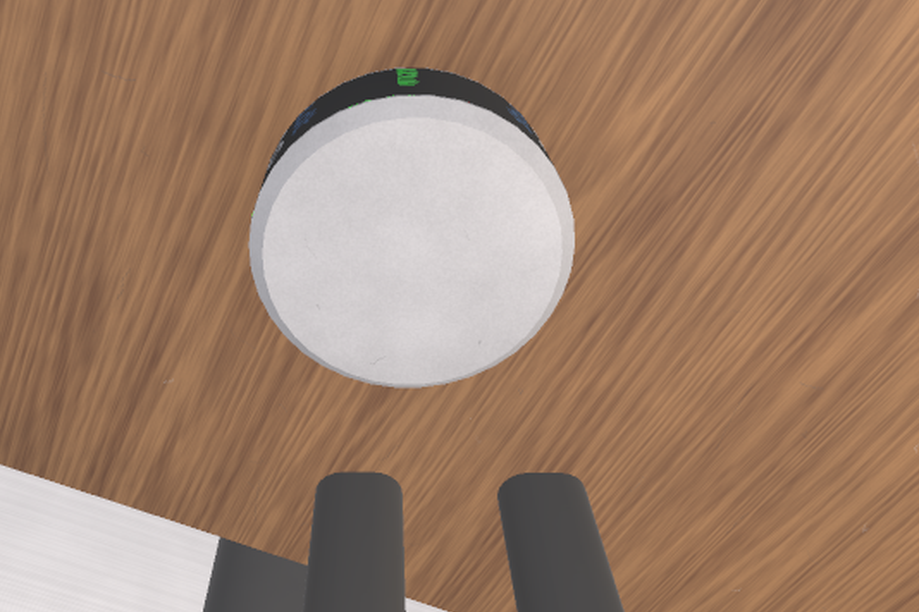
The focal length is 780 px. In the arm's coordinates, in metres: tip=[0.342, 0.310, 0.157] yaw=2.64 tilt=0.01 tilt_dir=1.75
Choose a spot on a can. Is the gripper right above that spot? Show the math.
Can: at (410, 229)
Going straight down, the gripper lands at: (422, 247)
Offset right in the picture ≈ -0.003 m
Offset up in the picture ≈ 0.005 m
Picture right, in the arm's axes = (cos(yaw), sin(yaw)) = (cos(2.64), sin(2.64)) = (-0.877, 0.481)
Picture up, in the arm's axes = (-sin(yaw), cos(yaw)) = (-0.481, -0.877)
Move = offset right × picture right + offset up × picture up = -0.003 × (-0.877, 0.481) + 0.005 × (-0.481, -0.877) = (0.000, -0.006) m
Target = tip + move = (0.342, 0.310) + (0.000, -0.006) = (0.342, 0.304) m
Length of the move = √(0.000² + (-0.006)²) = 0.006 m
Lined up (within 0.02 m)? 0.006 < 0.02, so yes
